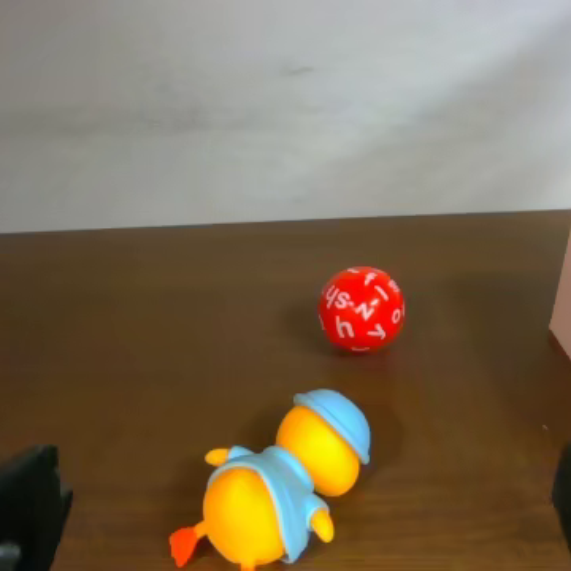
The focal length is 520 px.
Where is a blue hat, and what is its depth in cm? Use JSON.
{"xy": [333, 406], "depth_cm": 28.7}
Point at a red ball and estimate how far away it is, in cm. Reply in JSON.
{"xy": [362, 308], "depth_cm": 37.0}
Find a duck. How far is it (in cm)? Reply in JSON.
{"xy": [262, 505], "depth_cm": 23.9}
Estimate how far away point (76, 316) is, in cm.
47.4
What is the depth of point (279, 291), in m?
0.495
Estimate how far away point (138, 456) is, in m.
0.325
